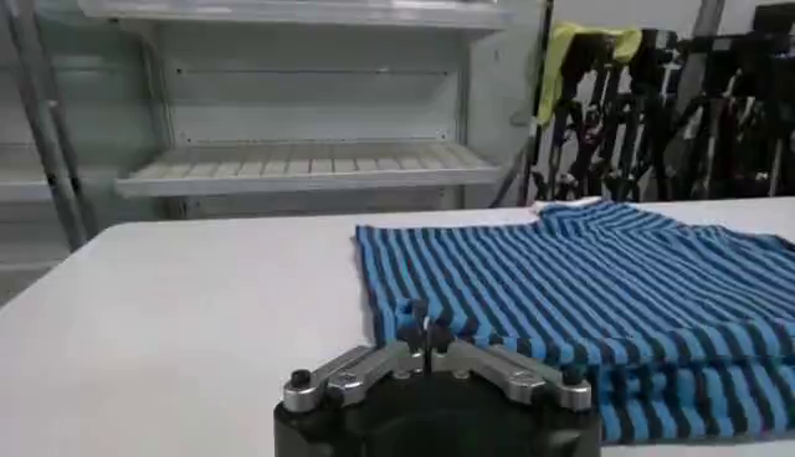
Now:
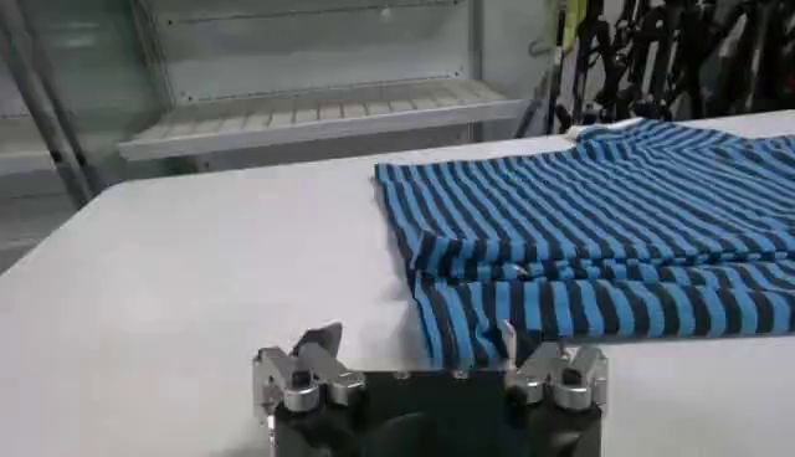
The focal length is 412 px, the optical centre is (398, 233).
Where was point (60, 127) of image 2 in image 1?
[62, 159]
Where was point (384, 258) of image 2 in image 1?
[355, 315]
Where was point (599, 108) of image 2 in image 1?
[572, 179]
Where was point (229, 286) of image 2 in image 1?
[212, 332]
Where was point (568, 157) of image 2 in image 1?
[529, 230]
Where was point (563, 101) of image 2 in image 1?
[540, 169]
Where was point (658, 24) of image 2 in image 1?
[626, 108]
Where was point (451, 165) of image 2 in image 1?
[424, 231]
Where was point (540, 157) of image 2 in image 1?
[505, 228]
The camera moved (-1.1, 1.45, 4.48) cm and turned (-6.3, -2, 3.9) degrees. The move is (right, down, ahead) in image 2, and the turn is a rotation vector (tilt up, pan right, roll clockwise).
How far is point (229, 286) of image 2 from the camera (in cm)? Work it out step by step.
Match in image 1: (212, 332)
Lens distortion: small
With the camera's turn undone = (212, 332) rotated by (6.3, 2, -3.9) degrees = (238, 295)
Parallax in x = 238 - 229 = 9 px, too small to triangulate
Estimated depth ≈ 29.1 cm
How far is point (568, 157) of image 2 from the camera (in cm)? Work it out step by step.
Match in image 1: (529, 230)
Lens distortion: small
With the camera's turn undone = (529, 230) rotated by (6.3, 2, -3.9) degrees = (544, 175)
Parallax in x = 544 - 568 = -24 px
Pixels from centre = 544 - 398 = 146 px
Depth = (focal length × move right - pixels from centre × move ahead) / parallax = (412 × (-1.1) - 146 × 4.48) / (-24) = (-453.2 - 654.08) / (-24) = -1107.28 / (-24) = 46.1 cm
